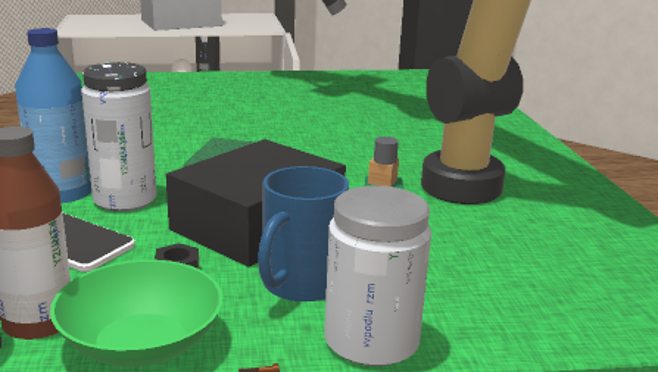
- Quick one: the bowl at x=137, y=310 or the spot at pixel x=172, y=152, which is farther out from the camera?
- The spot at pixel x=172, y=152.
- How far away from the viewer does the spot at pixel x=337, y=227 sit, in cm?
- 53.7 cm.
- How far back from the lens is the bottle at x=24, y=234, in cm?
- 53.5 cm.
- What depth does the camera see the cube at x=383, y=174 at, in cm?
- 77.3 cm.
- I want to know how far the spot at pixel x=349, y=218 is from the camera. Give it in cm.
- 51.9 cm.
- How far is the spot at pixel x=392, y=128 from me, looking through this camera, in cm?
- 107.6 cm.
